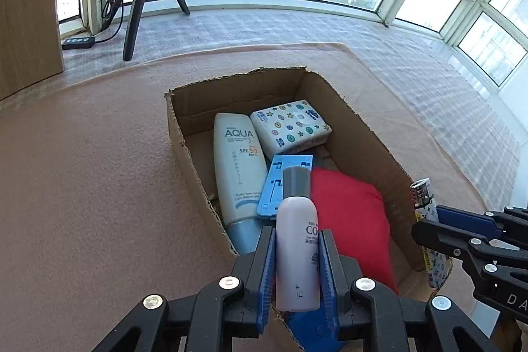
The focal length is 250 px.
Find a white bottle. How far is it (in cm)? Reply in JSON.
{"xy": [296, 276], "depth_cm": 10.2}
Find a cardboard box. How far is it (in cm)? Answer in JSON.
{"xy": [353, 152], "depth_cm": 26.5}
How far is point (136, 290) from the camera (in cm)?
15.1
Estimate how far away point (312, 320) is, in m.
0.162
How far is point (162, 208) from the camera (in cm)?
19.7
